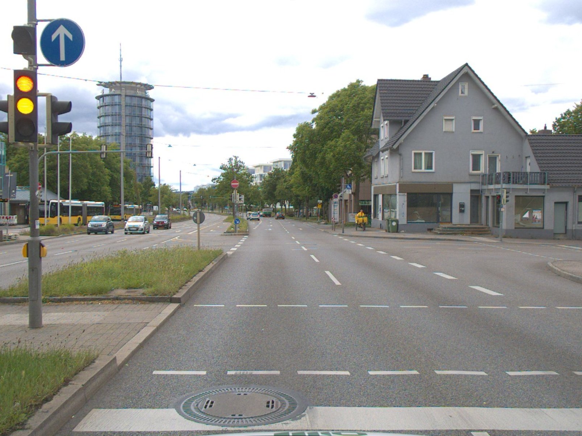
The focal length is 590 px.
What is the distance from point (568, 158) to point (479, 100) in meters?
7.41

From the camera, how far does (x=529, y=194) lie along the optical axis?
1576 inches

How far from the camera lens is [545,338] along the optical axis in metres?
7.48

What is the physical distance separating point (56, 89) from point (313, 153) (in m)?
54.3

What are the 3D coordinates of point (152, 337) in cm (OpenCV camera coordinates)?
(-169, 139, 714)

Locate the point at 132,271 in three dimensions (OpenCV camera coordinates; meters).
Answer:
(-3.26, 1.06, 12.06)

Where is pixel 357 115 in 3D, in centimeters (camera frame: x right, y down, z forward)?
(684, -1002, 6006)

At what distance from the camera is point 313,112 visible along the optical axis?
65007 millimetres

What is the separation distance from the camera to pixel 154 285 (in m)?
10.7

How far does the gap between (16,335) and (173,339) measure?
1.90 metres

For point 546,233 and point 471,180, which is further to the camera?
point 471,180

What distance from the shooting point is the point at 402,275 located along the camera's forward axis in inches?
593

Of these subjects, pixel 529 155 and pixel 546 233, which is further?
pixel 529 155

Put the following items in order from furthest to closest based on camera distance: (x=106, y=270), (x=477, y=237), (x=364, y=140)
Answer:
1. (x=364, y=140)
2. (x=477, y=237)
3. (x=106, y=270)

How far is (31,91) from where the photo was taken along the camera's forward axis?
734 centimetres

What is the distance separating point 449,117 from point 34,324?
40.2m

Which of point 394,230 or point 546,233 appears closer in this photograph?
point 546,233

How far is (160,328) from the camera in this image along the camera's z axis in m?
7.65

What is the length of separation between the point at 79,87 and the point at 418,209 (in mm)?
45734

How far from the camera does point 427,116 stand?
144 feet

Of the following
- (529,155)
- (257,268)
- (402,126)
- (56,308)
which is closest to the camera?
(56,308)

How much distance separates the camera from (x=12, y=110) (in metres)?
7.43

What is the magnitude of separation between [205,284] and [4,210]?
62.2 meters
